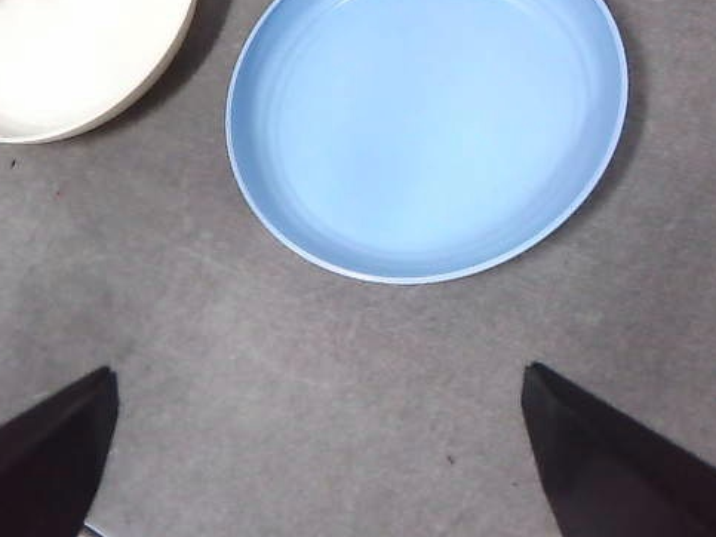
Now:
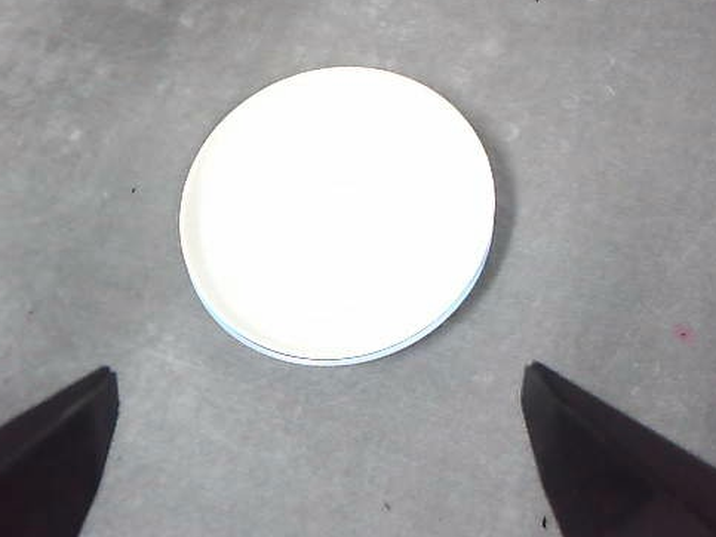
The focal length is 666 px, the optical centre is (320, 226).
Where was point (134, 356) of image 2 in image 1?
[167, 253]
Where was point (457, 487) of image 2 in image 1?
hidden
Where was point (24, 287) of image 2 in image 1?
[51, 164]
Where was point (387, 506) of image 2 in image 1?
[450, 459]
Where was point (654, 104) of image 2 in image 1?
out of view
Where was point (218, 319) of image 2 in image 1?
[262, 219]
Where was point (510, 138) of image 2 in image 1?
out of view
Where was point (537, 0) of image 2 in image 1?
out of view
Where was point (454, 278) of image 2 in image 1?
[562, 185]
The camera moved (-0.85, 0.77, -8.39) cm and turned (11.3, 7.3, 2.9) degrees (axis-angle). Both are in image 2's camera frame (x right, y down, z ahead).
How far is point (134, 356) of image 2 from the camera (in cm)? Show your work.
In image 1: (167, 253)
Lens distortion: small
Without the rotation = (167, 253) rotated by (-11.3, -7.3, -2.9) degrees = (73, 402)
Parallax in x = 73 - 134 = -61 px
Pixels from centre = 73 - 320 = -247 px
Depth = (focal length * move right - pixels from centre * move ahead) / parallax = (666 * (-0.85) - (-247) * (-8.39)) / (-61) = (-566.1 - 2072.33) / (-61) = -2638.43 / (-61) = 43.3 cm
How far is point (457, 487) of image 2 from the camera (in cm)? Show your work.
In image 1: hidden, so can't triangulate
Depth by eye ≈ 36.3 cm
